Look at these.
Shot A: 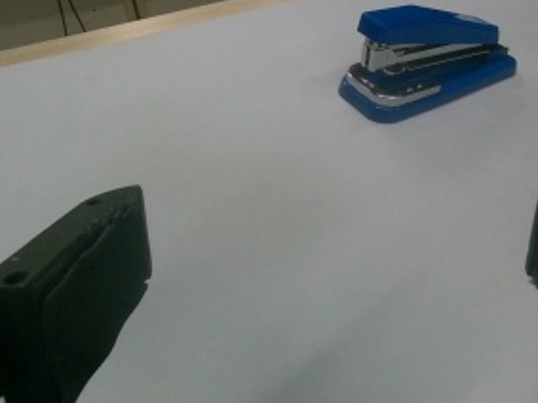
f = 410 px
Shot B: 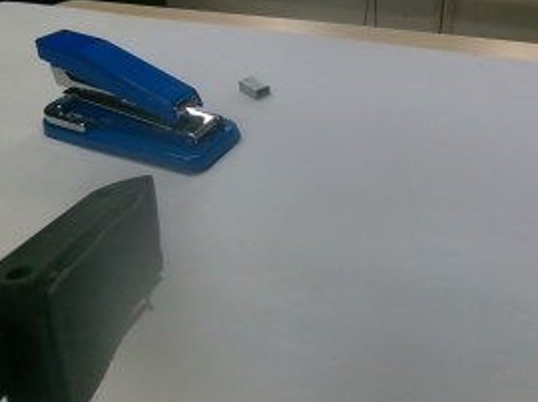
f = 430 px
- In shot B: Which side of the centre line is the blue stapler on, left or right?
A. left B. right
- A.
